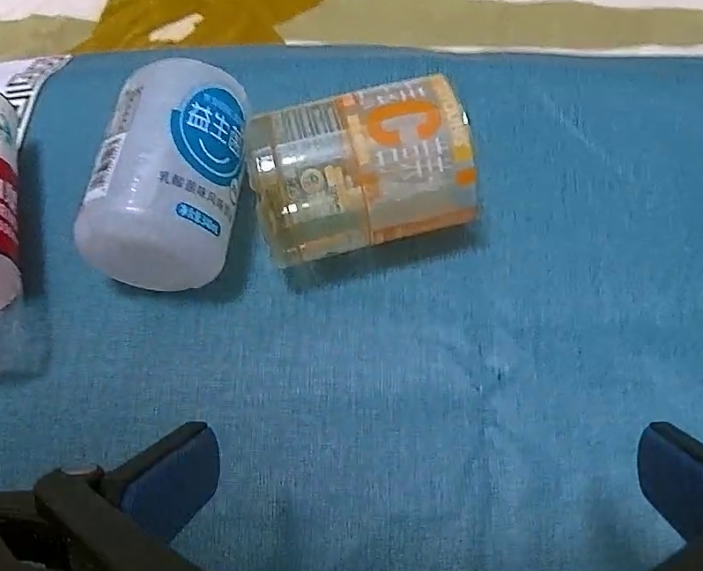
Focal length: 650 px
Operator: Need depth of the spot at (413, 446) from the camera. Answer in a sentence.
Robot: The spot at (413, 446) is at a depth of 9.0 in.
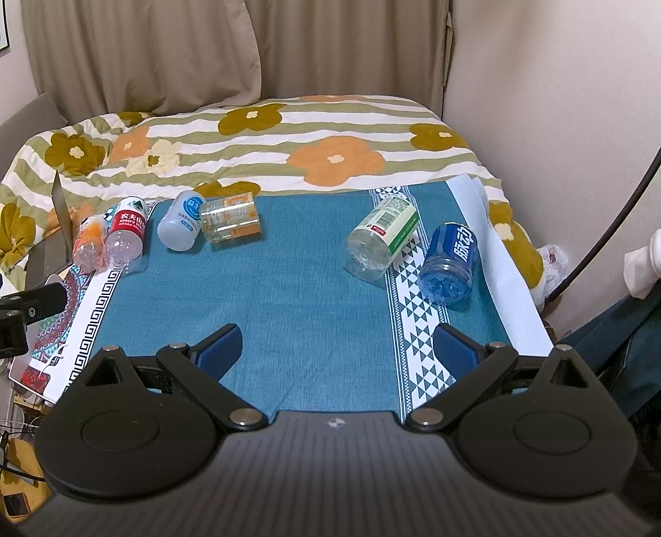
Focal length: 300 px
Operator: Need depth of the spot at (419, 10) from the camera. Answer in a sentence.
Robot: The spot at (419, 10) is at a depth of 40.9 in.
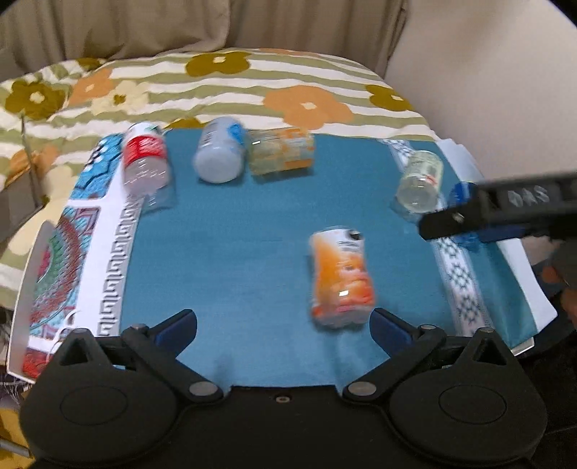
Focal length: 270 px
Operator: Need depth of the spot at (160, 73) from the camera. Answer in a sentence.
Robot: The spot at (160, 73) is at a depth of 31.1 in.
